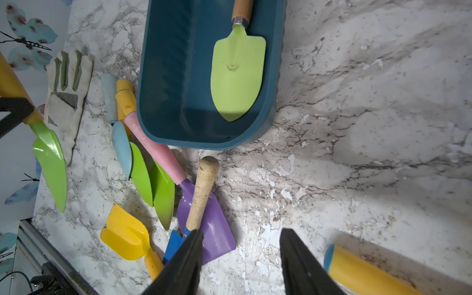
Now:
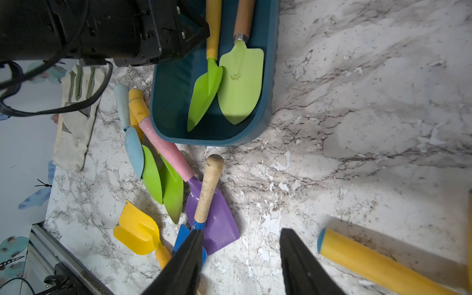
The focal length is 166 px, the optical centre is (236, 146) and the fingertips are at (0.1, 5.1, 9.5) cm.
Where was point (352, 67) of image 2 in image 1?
[371, 59]
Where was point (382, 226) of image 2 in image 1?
[399, 245]
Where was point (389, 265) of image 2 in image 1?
[406, 291]
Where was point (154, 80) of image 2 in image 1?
[141, 71]
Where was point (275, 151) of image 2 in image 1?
[277, 154]
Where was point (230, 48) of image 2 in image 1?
[227, 34]
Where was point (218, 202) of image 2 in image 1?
[212, 208]
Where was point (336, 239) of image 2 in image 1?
[345, 258]
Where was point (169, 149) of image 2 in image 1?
[158, 148]
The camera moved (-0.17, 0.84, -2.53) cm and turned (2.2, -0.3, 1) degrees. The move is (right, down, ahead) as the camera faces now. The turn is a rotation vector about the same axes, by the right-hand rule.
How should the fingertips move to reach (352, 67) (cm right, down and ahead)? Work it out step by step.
Same point in image 1: (371, 59)
Lens distortion: small
With the camera's turn undone = (371, 59) rotated by (-2.2, 0.3, -1) degrees = (368, 64)
Shift in x = 368 - 352 = 16 px
Pixels from centre = 368 - 236 = 132 px
Depth = (focal length · move right - pixels from centre · move ahead) / shift = (166 · (-0.17) - 132 · (-2.53)) / 16 = (-28.22 - (-333.96)) / 16 = 305.74 / 16 = 19.1 cm
Right of the camera ≈ 13.4 cm
Down from the camera ≈ -8.5 cm
Offset = (right, down, depth) - fingertips = (13.4, -8.5, 19.1) - (0.1, 5.1, 9.5) = (13.3, -13.6, 9.6) cm
Would the fingertips close on that exact spot? no
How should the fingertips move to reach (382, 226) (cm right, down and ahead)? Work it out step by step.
Same point in image 1: (399, 245)
Lens distortion: small
With the camera's turn undone = (399, 245) rotated by (-2.2, 0.3, -1) degrees = (406, 251)
Shift in y = 251 - 226 = 25 px
Pixels from centre = 251 - 146 = 105 px
Depth = (focal length · move down - pixels from centre · move ahead) / shift = (166 · 0.84 - 105 · (-2.53)) / 25 = (139.44 - (-265.65)) / 25 = 405.09 / 25 = 16.2 cm
Right of the camera ≈ 14.2 cm
Down from the camera ≈ 7.3 cm
Offset = (right, down, depth) - fingertips = (14.2, 7.3, 16.2) - (0.1, 5.1, 9.5) = (14.1, 2.2, 6.7) cm
Would the fingertips close on that exact spot? no
